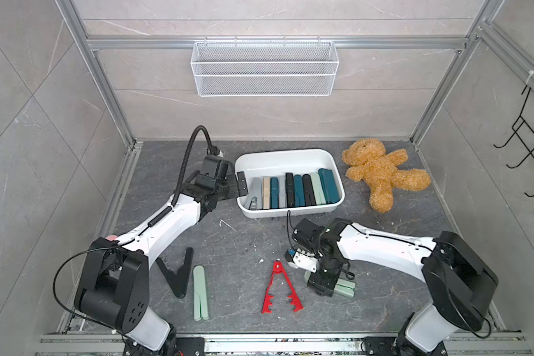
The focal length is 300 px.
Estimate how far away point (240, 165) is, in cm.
108.7
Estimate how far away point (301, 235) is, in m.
0.733
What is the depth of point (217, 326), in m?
0.797
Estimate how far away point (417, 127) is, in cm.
122.5
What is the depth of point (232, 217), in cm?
100.7
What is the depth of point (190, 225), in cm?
60.9
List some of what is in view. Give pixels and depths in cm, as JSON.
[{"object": "grey closed pliers", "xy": [282, 182], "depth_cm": 105.0}, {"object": "teal closed pliers", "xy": [273, 199], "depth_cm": 100.8}, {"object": "beige wooden pliers", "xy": [266, 180], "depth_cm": 105.9}, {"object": "teal open pliers", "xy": [297, 179], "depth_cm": 106.7}, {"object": "red open pliers", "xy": [278, 268], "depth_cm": 87.3}]
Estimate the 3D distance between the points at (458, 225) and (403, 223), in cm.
21.9
